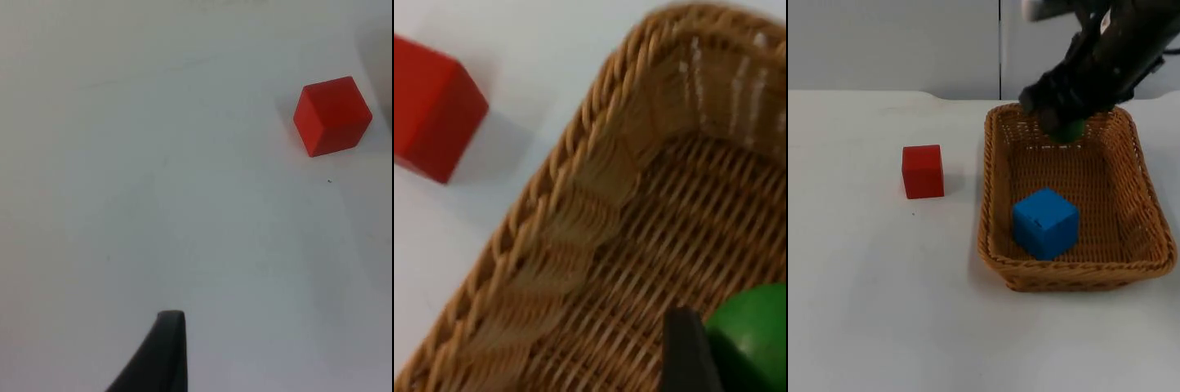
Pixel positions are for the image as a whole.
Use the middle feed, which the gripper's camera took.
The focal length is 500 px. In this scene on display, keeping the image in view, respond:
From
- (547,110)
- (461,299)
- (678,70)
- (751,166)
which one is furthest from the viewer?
(547,110)

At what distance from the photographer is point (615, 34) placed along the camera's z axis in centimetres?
26.6

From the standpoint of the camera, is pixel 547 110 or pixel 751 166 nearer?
pixel 751 166

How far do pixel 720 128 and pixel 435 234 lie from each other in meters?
0.143

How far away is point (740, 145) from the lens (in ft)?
0.750

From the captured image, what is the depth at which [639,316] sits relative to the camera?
0.210m

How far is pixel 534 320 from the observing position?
0.645 feet

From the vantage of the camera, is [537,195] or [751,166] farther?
[751,166]

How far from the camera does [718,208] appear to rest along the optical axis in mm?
222

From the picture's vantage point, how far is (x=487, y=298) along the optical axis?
0.167 metres

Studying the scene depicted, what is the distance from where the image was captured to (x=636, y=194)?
22.4 centimetres

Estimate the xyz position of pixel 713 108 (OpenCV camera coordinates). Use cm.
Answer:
(5.5, -3.9, 22.1)

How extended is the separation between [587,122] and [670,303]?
0.281 feet

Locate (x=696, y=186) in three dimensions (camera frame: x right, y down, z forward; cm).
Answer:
(4.8, -0.4, 22.4)

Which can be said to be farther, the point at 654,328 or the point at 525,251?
the point at 654,328

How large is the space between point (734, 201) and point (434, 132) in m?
0.135

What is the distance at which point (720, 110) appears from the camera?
0.724 ft

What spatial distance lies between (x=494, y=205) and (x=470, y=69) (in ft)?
0.247

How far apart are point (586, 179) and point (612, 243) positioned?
4.3 cm

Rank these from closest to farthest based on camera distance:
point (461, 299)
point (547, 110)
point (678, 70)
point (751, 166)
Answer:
1. point (461, 299)
2. point (678, 70)
3. point (751, 166)
4. point (547, 110)

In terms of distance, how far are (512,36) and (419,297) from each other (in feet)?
0.463

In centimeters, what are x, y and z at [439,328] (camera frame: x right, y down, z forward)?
(-4.9, 4.3, 16.4)

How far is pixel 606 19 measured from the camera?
0.269 m
